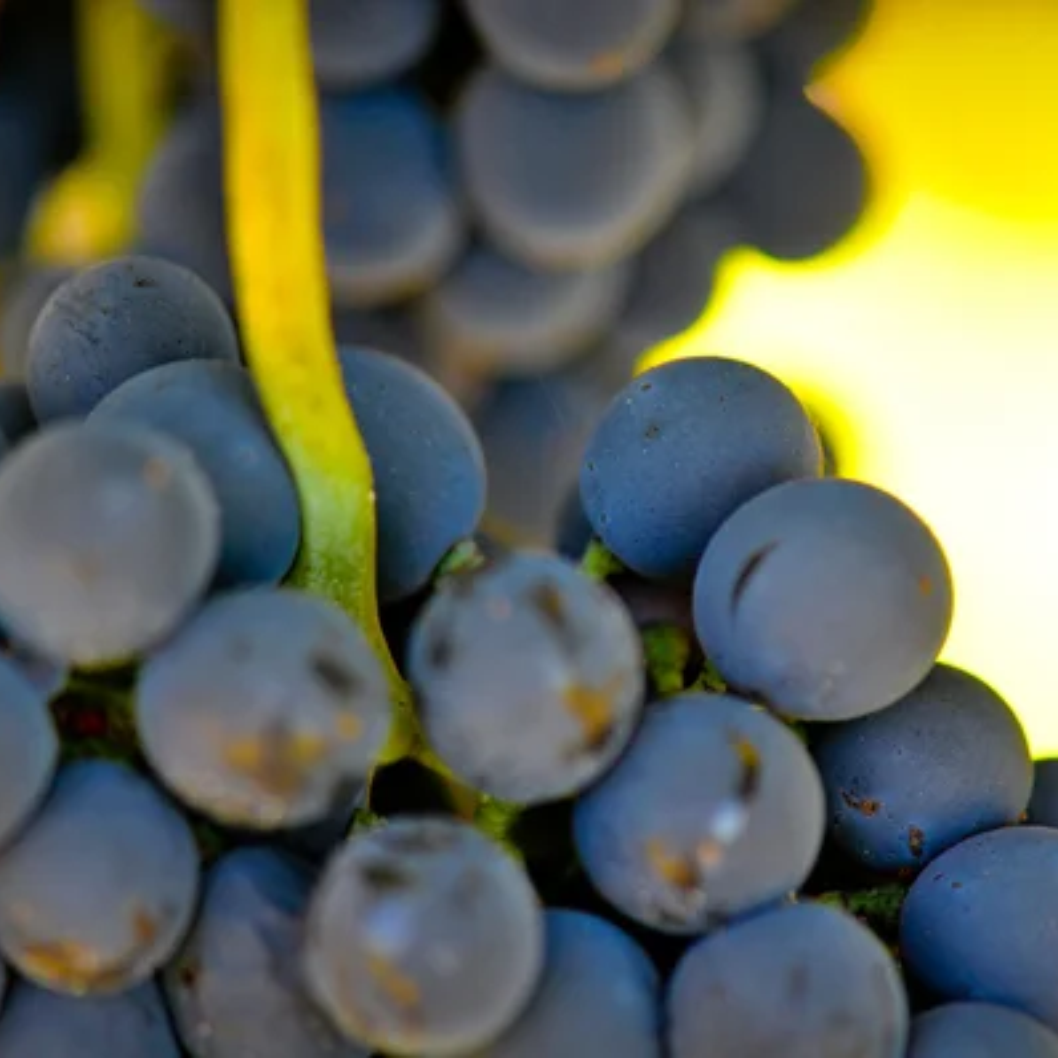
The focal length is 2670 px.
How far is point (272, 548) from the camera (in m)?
0.15
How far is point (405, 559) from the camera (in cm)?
15.9
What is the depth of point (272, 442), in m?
0.15
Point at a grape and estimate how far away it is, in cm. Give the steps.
Pixel: (822, 599)
Opposite edges: (695, 591), (950, 607)
Size in the image = sqrt((950 - 695)**2 + (607 - 591)**2) = 256 px
Real size ~ 1.4 cm
Distance from the camera = focal length * real size / size in the image = 2670 * 1.4 / 256 = 14.6 cm
